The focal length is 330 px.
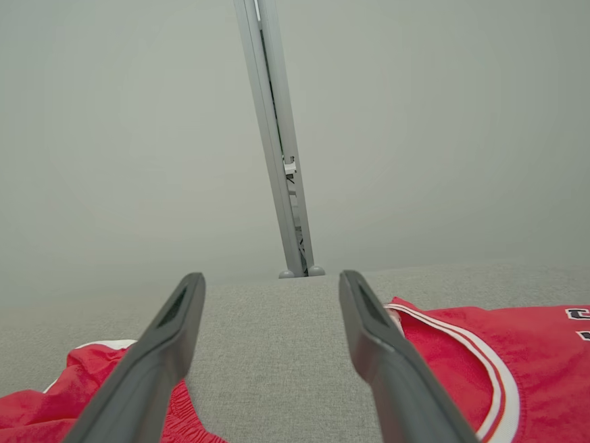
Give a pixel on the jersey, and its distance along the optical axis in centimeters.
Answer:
(545, 368), 22.4 centimeters

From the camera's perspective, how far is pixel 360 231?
0.747 meters

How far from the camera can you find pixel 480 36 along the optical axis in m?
0.608

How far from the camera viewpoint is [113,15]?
0.632 metres

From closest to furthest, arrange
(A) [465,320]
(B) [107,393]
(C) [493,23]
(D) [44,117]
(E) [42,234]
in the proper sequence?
1. (B) [107,393]
2. (A) [465,320]
3. (C) [493,23]
4. (D) [44,117]
5. (E) [42,234]

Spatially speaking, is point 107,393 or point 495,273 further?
point 495,273

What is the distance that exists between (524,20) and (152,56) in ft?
2.158

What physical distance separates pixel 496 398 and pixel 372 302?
0.606ft

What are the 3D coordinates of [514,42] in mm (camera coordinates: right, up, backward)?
(369, 300, -607)

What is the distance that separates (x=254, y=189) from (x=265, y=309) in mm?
375

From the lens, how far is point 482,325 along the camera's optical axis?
0.268 meters

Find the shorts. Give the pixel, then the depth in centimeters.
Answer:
(39, 429), 17.8 centimeters

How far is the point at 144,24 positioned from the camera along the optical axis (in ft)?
2.081

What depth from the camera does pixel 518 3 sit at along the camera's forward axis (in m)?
0.588

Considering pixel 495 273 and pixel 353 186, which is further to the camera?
pixel 353 186

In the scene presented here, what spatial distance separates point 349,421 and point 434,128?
578mm

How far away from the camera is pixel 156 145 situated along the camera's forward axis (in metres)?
0.707

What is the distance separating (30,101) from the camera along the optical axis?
2.266 feet

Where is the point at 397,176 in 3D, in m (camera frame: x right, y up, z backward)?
(0.205, 0.088, -0.700)
